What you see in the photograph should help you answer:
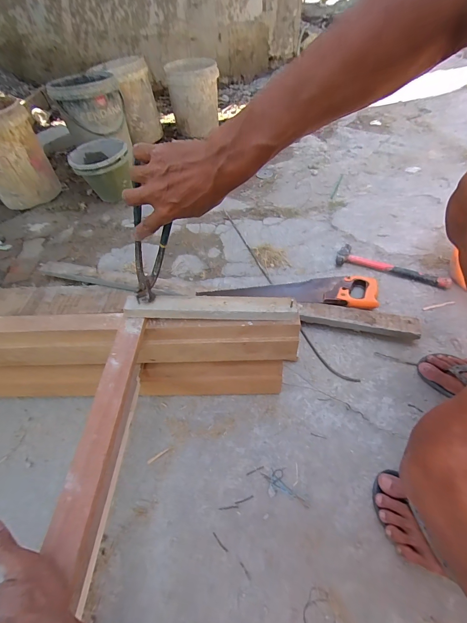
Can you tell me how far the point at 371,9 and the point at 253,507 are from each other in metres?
0.679

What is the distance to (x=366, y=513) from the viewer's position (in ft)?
1.669

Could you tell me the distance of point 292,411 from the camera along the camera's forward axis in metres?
0.638

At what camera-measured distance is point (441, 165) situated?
126.3cm

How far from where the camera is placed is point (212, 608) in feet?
1.469

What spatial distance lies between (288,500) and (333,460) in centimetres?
11.7

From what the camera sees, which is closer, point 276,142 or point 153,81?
point 276,142

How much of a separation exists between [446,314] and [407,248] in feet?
0.852

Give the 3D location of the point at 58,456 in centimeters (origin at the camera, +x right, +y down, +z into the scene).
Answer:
(-36.5, 30.3, 60.9)

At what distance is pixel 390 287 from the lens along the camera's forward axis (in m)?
0.829

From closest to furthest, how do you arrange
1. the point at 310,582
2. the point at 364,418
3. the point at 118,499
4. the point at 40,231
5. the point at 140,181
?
the point at 140,181
the point at 310,582
the point at 118,499
the point at 364,418
the point at 40,231

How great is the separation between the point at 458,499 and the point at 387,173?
1.461 metres

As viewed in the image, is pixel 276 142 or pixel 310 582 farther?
pixel 310 582

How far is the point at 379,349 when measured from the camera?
0.714 metres

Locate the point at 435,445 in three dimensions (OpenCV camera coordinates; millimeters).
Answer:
(141, 93, 204)

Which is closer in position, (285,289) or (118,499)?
(118,499)

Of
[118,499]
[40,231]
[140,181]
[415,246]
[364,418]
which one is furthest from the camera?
[40,231]

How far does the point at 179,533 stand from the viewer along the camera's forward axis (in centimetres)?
51.1

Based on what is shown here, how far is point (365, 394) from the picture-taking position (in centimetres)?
64.8

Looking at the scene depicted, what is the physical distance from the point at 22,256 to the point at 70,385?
2.149 feet

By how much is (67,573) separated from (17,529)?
359 millimetres

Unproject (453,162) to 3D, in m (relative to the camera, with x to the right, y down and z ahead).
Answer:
(0.962, -0.653, 1.285)

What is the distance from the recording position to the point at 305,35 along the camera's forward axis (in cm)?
196.1
